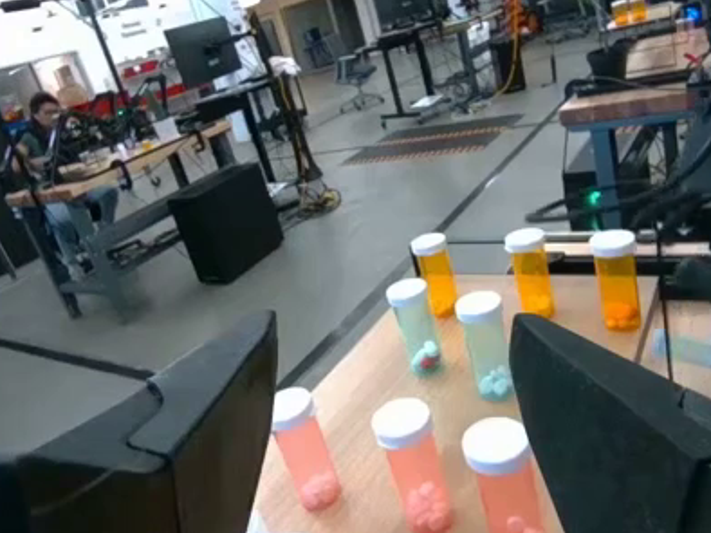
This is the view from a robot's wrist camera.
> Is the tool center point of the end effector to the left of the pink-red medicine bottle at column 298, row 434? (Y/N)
N
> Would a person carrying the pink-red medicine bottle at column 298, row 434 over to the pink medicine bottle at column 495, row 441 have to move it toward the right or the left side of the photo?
Right
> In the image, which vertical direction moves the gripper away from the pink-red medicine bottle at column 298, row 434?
Up
